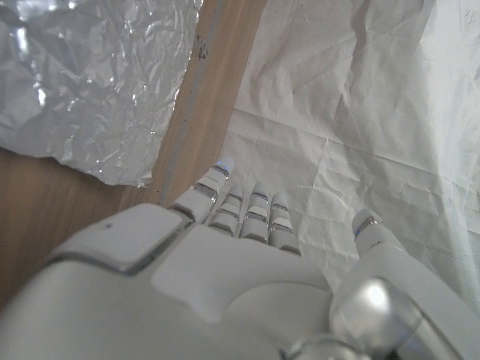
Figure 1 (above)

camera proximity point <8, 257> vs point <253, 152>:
point <8, 257>
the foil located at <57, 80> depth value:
13.0 cm
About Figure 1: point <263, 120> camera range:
54.5 cm
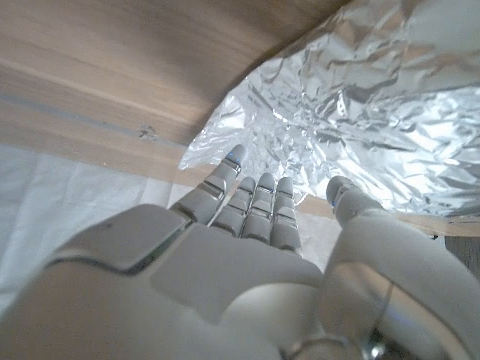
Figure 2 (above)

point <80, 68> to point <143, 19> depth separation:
5.9 cm
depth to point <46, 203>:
49.7 cm
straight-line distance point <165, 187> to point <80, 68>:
36.6 cm
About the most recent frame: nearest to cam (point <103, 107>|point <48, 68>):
point <48, 68>
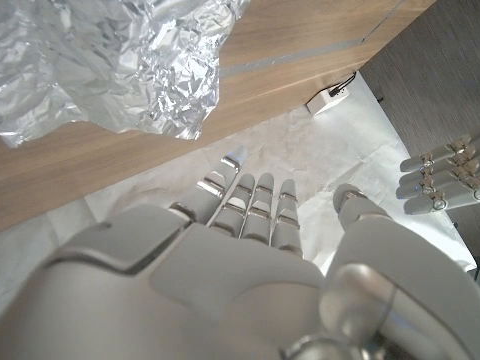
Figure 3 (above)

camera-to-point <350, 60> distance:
55.4 cm
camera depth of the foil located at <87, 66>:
19.3 cm
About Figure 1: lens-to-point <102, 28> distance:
14.6 cm
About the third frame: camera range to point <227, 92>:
37.2 cm
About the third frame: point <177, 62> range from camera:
22.5 cm
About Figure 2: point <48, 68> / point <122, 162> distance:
26.7 cm
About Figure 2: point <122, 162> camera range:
46.6 cm
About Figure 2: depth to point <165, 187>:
55.1 cm
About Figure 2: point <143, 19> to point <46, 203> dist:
49.4 cm
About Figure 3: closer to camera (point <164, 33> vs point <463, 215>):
point <164, 33>
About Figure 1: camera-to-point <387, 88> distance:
46.1 cm
